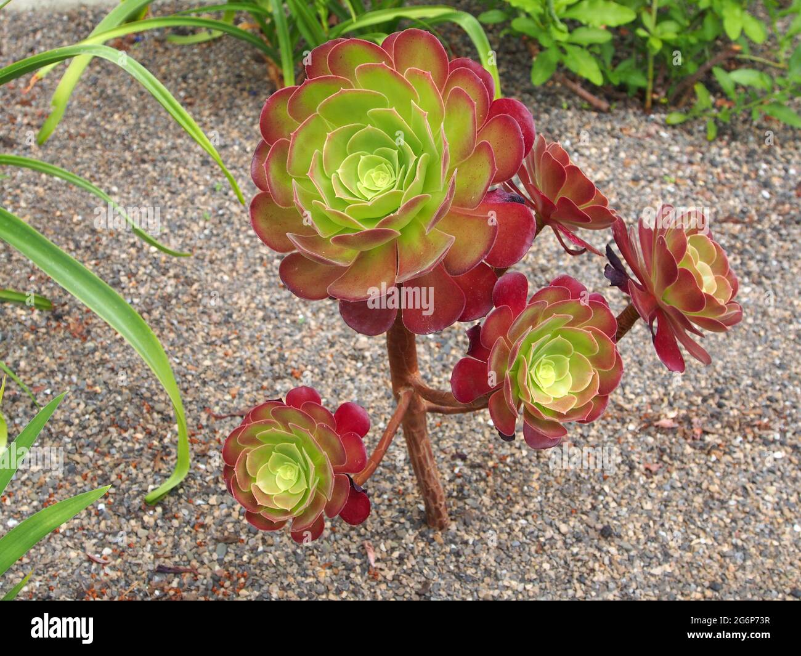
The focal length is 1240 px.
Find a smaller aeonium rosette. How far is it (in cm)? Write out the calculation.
Pixel: (541, 359)
Endpoints: (493, 421), (593, 293)
Span in pixels = sqrt((593 - 493)^2 + (421 - 293)^2) = 162 px
True span: about 10.6 cm
Distance from the camera = focal length * true span / span in pixels = 1240 * 10.6 / 162 = 81.1 cm
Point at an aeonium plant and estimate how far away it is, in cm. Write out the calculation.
Pixel: (451, 234)
Endpoints: (355, 522), (500, 98)
Span in pixels = sqrt((500 - 355)^2 + (522 - 98)^2) = 448 px
True span: about 28.7 cm
Distance from the camera = focal length * true span / span in pixels = 1240 * 28.7 / 448 = 79.4 cm
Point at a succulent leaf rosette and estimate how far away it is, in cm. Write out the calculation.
Pixel: (392, 180)
Endpoints: (349, 39), (437, 329)
Span in pixels = sqrt((437 - 349)^2 + (329 - 39)^2) = 303 px
True span: about 18.7 cm
Distance from the camera = focal length * true span / span in pixels = 1240 * 18.7 / 303 = 76.5 cm
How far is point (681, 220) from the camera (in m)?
0.840
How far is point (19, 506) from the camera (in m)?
1.182
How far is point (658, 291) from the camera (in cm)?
82.2
